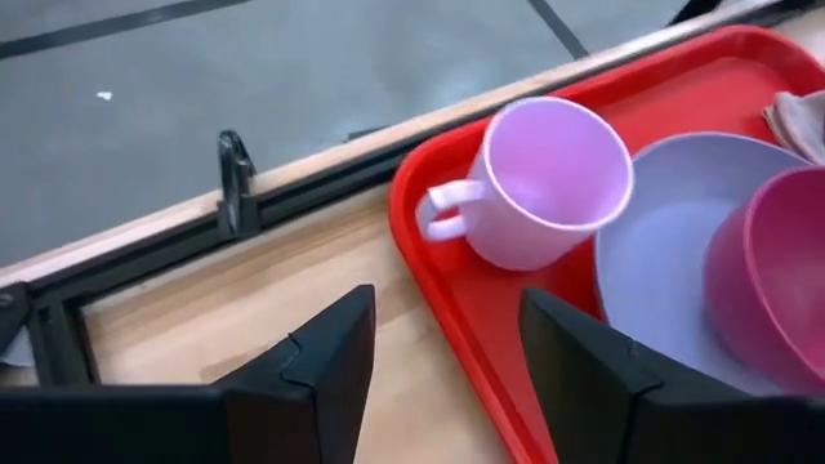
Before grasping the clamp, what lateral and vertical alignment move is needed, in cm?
To face the clamp head-on, the hand should translate 12.7 cm left and 0.0 cm up.
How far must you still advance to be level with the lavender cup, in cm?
The gripper's remaining advance to be level with the lavender cup is 20.4 cm.
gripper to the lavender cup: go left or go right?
Horizontally, the lavender cup is offset from the gripper to the right.
